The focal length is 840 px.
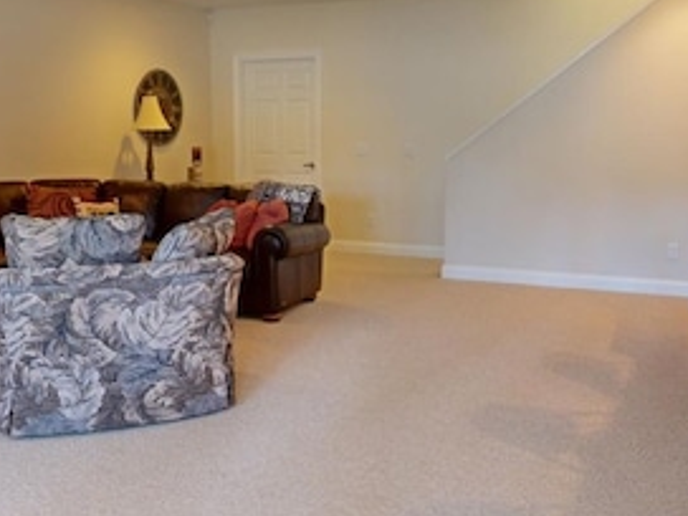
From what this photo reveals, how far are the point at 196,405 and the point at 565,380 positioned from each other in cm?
188

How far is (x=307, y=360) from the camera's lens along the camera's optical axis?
4685mm

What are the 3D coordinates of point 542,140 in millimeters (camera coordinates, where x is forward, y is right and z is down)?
(6716, 1564, -927)

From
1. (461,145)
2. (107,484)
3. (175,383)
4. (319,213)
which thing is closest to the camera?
(107,484)

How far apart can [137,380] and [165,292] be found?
0.40 m

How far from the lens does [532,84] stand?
7.81 m

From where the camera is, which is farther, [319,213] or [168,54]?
[168,54]

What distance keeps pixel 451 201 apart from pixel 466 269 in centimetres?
59

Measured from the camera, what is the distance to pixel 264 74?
28.8ft

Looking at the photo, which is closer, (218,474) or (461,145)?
(218,474)

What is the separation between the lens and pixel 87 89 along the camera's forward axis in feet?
23.9

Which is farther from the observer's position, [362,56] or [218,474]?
[362,56]

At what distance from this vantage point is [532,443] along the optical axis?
11.4ft

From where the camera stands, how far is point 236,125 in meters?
9.02

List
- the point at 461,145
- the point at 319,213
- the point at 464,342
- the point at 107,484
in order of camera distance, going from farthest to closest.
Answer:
the point at 461,145
the point at 319,213
the point at 464,342
the point at 107,484

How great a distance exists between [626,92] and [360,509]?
15.1 feet

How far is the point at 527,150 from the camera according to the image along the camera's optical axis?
22.3 feet

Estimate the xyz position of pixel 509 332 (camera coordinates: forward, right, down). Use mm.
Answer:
(5315, 1036, 469)

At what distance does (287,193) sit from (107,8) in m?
2.78

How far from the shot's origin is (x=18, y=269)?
138 inches

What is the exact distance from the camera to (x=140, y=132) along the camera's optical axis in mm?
7986

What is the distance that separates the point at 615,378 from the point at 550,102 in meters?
2.94

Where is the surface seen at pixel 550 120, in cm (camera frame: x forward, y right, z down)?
(667, 161, -108)
